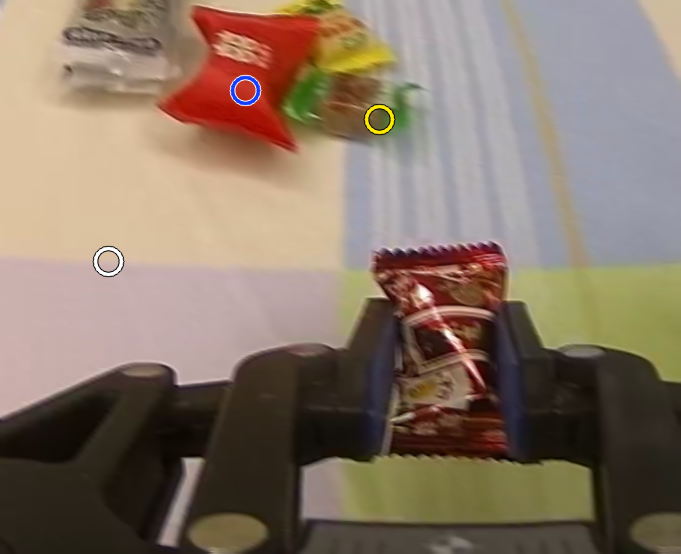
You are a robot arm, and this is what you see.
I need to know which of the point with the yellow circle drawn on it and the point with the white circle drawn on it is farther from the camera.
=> The point with the yellow circle drawn on it
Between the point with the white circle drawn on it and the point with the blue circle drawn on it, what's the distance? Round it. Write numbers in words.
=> Seven centimetres
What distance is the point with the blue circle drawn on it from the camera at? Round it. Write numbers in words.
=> Twenty-four centimetres
